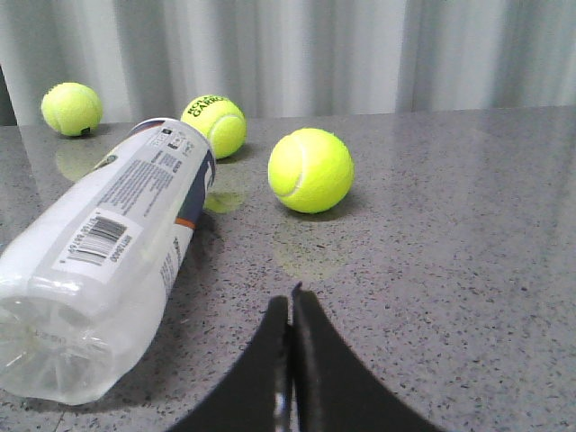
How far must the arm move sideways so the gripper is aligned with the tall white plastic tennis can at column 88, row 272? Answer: Left by 8.1 cm.
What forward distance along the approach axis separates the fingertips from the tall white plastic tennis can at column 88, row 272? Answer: 5.7 cm.
